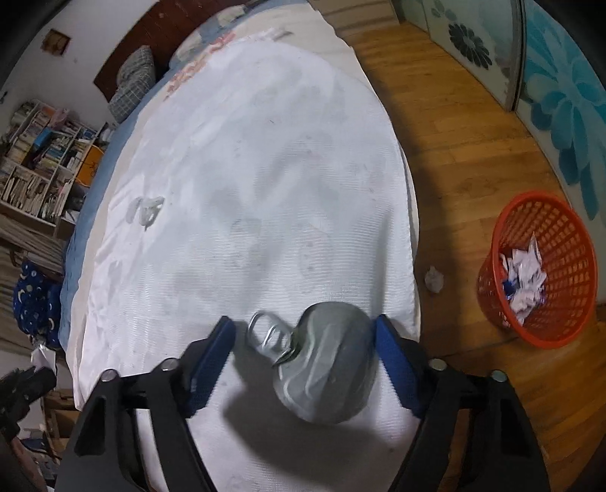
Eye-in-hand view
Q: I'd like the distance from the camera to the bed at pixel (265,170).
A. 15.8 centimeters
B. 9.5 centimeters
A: A. 15.8 centimeters
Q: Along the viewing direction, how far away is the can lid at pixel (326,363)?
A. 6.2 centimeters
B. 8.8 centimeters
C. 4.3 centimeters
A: B. 8.8 centimeters
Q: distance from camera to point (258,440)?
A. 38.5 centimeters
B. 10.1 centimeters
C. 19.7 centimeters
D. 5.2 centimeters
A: B. 10.1 centimeters
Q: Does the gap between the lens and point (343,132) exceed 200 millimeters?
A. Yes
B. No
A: B. No
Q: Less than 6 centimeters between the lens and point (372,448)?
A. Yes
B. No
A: B. No
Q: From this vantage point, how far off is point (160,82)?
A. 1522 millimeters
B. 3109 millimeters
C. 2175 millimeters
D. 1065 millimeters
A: D. 1065 millimeters
